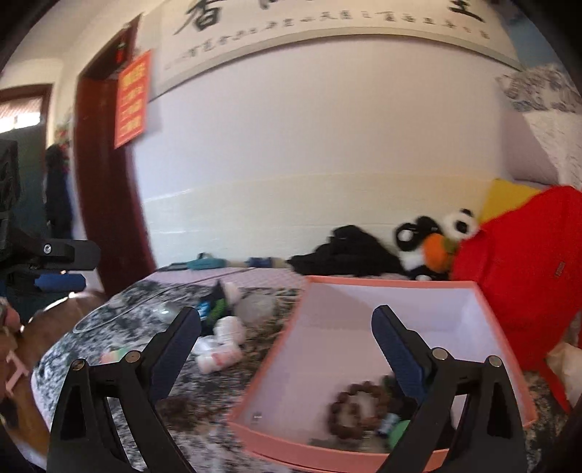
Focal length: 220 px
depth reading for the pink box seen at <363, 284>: 398 mm.
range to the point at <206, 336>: 436 mm.
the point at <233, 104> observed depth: 716 mm.
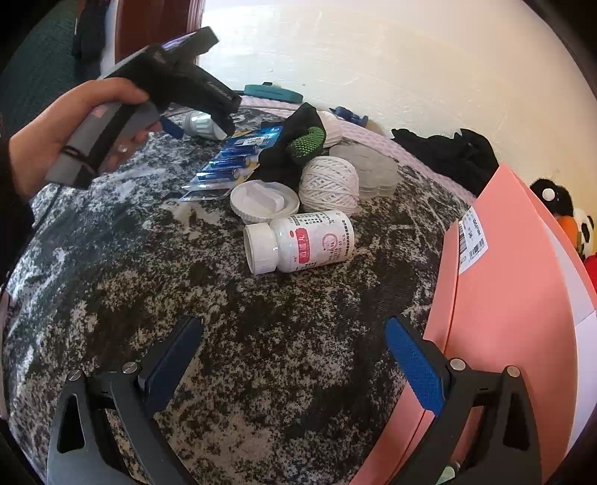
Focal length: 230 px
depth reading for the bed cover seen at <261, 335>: 147 mm.
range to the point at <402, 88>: 421 mm.
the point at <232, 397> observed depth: 117 mm.
